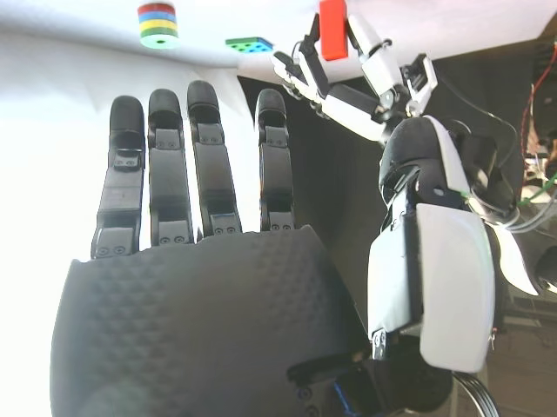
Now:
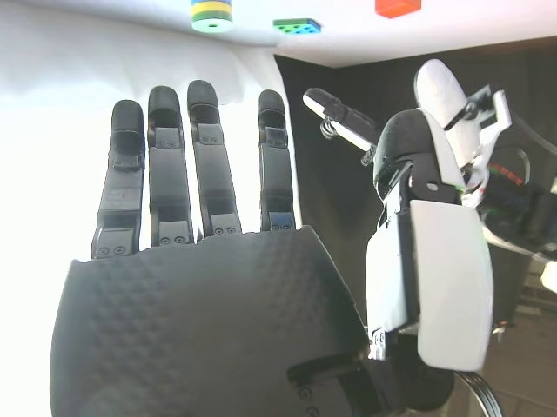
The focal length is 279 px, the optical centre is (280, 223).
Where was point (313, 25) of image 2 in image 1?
[264, 43]
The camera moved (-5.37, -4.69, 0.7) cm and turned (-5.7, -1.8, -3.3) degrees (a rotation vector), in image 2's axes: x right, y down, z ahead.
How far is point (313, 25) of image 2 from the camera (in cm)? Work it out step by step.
In image 1: (264, 43)
Lens distortion: too large to triangulate
Depth ≈ 49.3 cm
